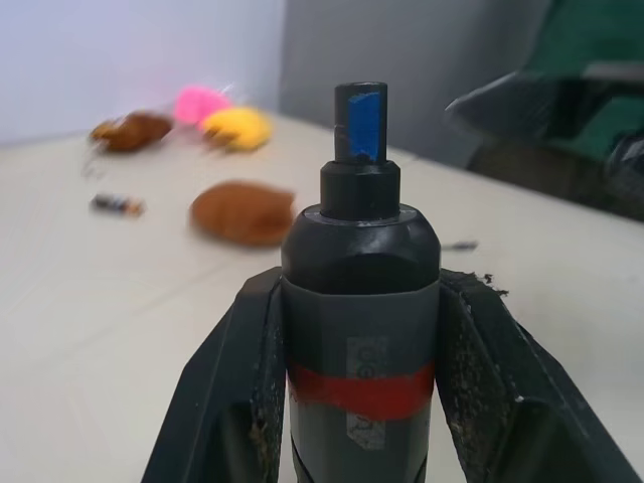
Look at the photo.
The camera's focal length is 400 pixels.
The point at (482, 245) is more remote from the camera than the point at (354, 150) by thirty-five centimetres.
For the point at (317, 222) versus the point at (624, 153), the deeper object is the point at (624, 153).
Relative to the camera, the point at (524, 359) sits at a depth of six centimetres.
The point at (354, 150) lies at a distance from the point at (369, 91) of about one centimetre.
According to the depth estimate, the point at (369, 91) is seven centimetres from the camera.
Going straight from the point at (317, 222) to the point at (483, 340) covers four centimetres.
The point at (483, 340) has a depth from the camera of seven centimetres.
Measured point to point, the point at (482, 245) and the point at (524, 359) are thirty-nine centimetres apart.
